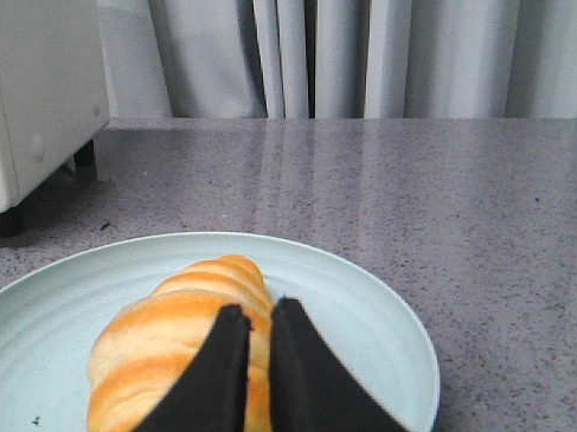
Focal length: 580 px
* **which farther the spot at pixel (572, 4) vs the spot at pixel (115, 360):** the spot at pixel (572, 4)
* **which farther the spot at pixel (281, 37) vs the spot at pixel (10, 331):** the spot at pixel (281, 37)
* **which farther the spot at pixel (401, 50) vs the spot at pixel (251, 369):** the spot at pixel (401, 50)
* **the spot at pixel (29, 313) z-depth:** 27.8 cm
* **range the spot at pixel (115, 360) to the spot at pixel (10, 331):** 8.7 cm
